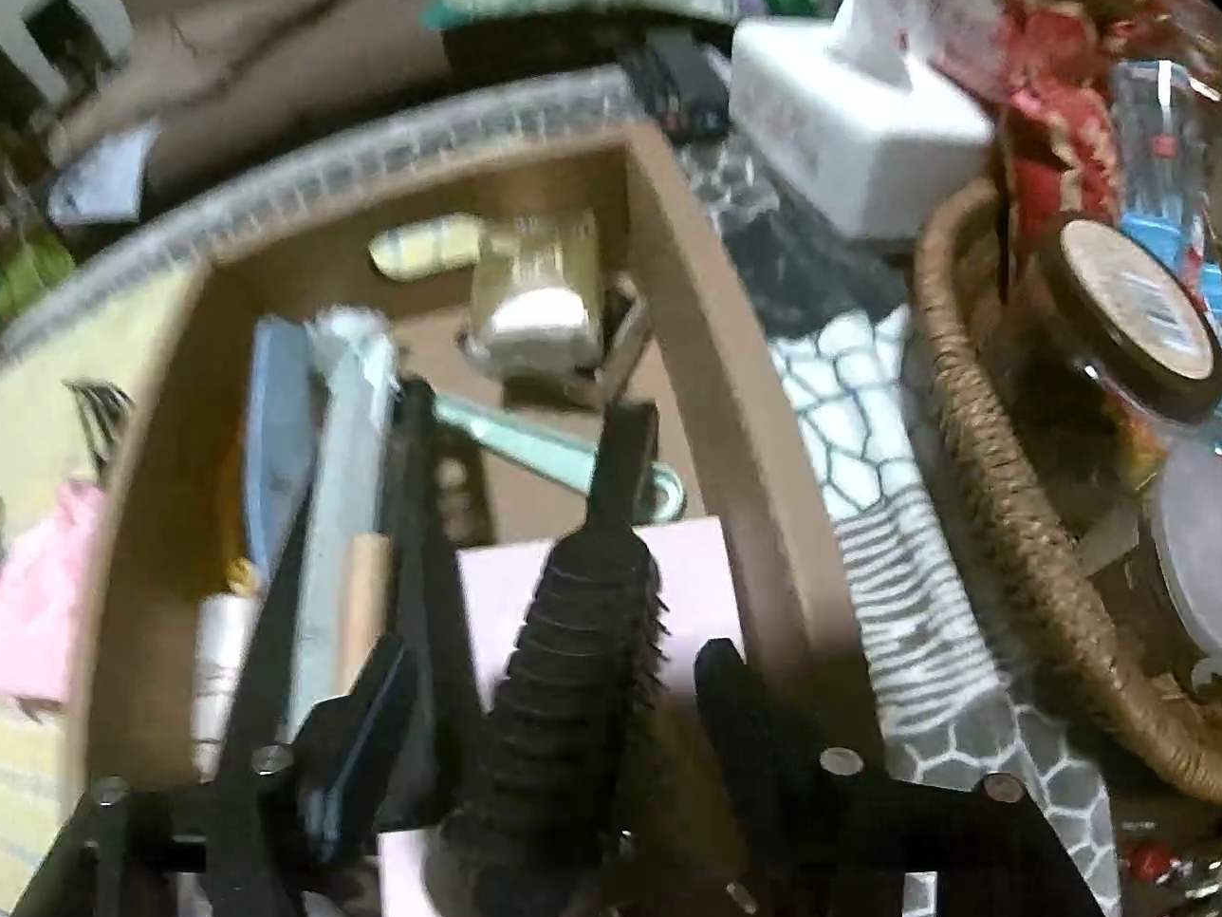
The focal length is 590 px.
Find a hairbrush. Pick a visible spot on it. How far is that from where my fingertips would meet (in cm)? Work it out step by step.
Where the fingertips would meet: at (561, 650), depth ~ 12.9 cm
Hairbrush: at (525, 842), depth ~ 10.2 cm
Forward = object depth - fingertip depth = 10.2 - 12.9 = -2.7 cm
Right of the fingertips ~ -0.7 cm
Down from the fingertips ~ 3.4 cm
Distance = sqrt(forward**2 + right**2 + down**2) = sqrt((-2.7)**2 + (-0.7)**2 + 3.4**2) = 4.4 cm
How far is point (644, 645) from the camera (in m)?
0.141
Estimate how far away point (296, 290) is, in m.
0.267
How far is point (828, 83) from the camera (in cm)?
22.9
